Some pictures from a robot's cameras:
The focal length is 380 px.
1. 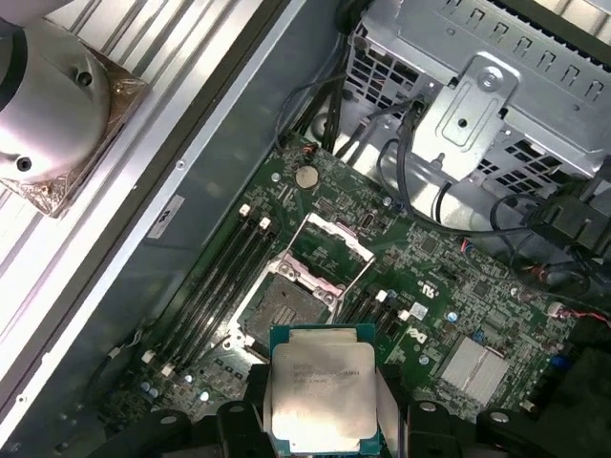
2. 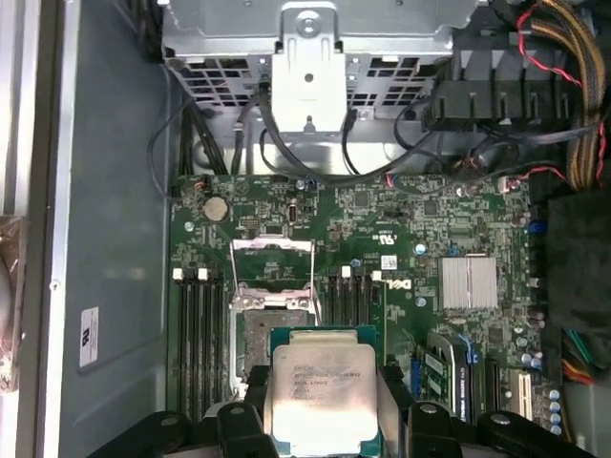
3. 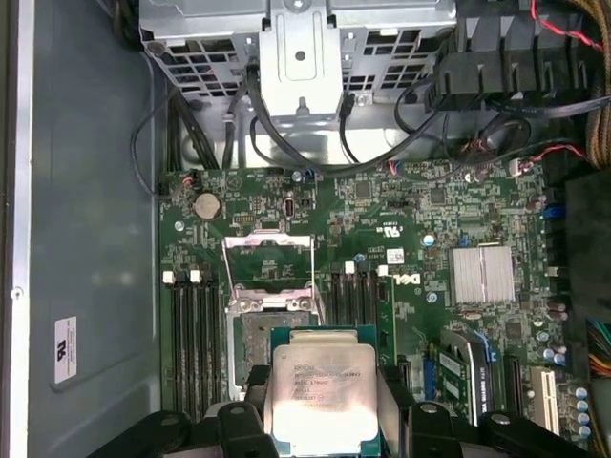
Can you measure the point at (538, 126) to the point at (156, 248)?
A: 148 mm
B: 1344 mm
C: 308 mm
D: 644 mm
C: 308 mm
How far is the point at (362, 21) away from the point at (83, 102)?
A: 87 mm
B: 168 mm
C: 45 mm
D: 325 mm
B: 168 mm
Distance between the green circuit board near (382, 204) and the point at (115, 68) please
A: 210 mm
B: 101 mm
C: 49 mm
A: 210 mm
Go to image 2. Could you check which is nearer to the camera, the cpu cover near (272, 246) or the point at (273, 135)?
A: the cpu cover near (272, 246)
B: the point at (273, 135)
B: the point at (273, 135)
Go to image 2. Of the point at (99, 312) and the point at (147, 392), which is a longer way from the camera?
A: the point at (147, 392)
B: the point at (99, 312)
A: the point at (147, 392)
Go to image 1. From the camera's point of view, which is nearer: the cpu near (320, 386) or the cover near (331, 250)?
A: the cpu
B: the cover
A: the cpu
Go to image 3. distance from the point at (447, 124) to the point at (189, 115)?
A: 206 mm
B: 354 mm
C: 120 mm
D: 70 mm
A: 206 mm
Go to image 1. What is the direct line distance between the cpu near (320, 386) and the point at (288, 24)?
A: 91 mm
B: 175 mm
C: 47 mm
B: 175 mm
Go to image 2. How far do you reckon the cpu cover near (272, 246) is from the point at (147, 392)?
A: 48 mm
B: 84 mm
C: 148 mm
C: 148 mm
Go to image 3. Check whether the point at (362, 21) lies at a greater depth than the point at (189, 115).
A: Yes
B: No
B: No
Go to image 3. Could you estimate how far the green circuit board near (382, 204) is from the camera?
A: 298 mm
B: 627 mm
A: 298 mm
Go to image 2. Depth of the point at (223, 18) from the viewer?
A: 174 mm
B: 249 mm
B: 249 mm
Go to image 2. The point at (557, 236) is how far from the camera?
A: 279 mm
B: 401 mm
A: 279 mm
